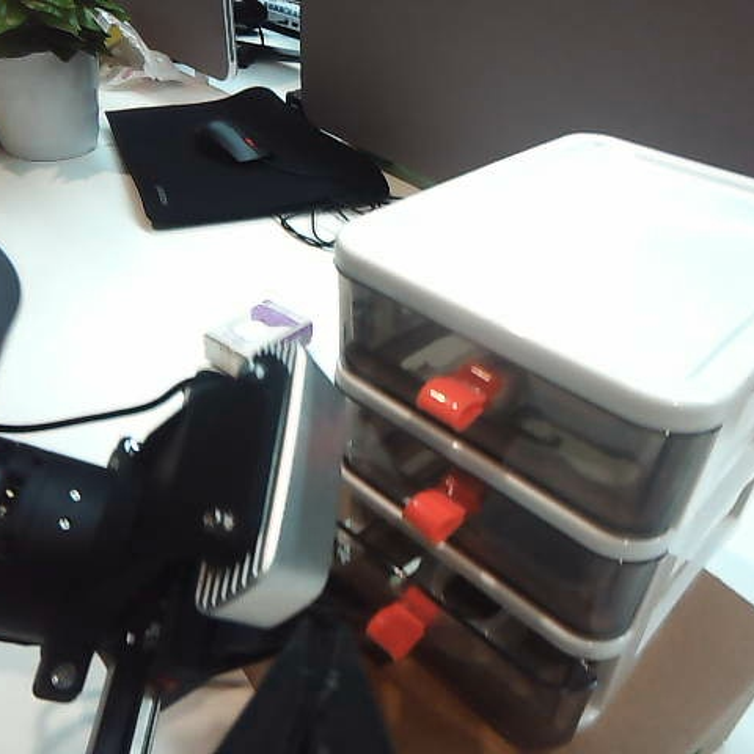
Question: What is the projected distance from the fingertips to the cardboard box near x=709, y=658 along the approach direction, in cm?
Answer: 12.7 centimeters

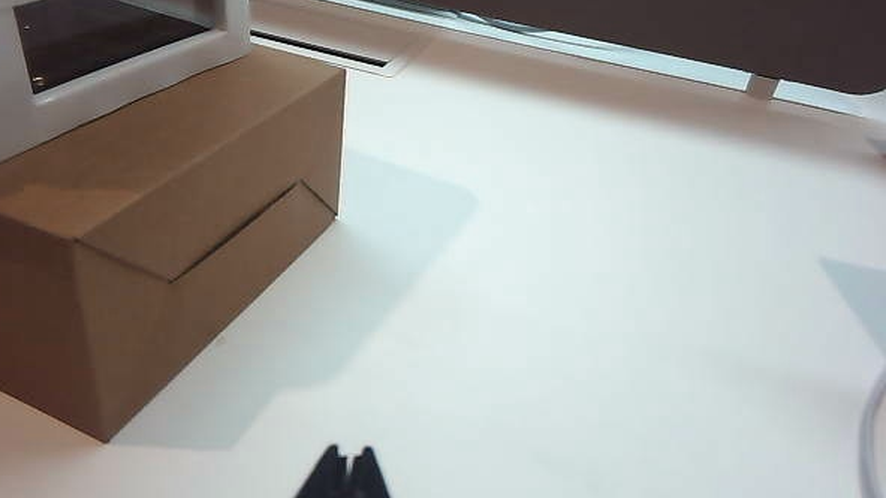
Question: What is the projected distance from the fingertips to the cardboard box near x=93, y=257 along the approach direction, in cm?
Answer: 10.8 centimeters

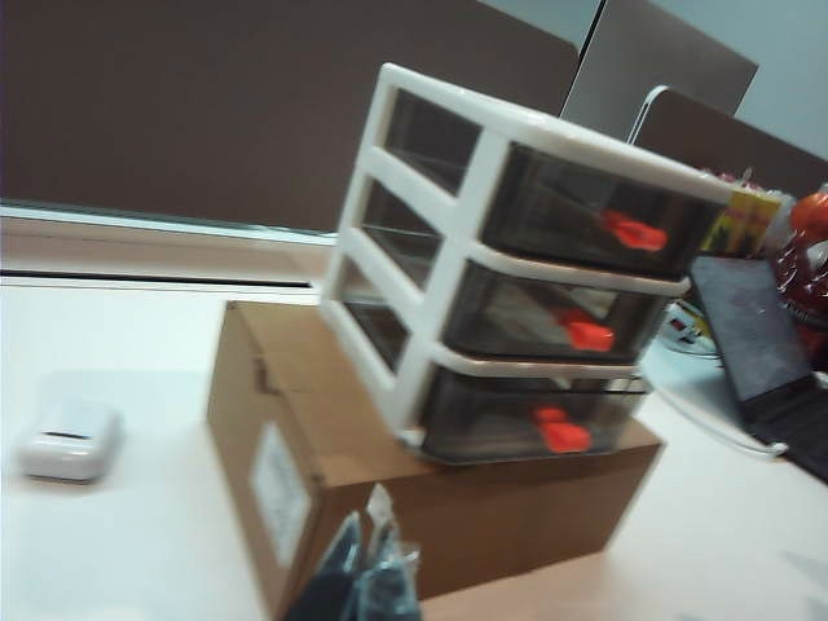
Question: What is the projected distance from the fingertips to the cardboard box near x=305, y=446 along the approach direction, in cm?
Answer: 13.7 centimeters

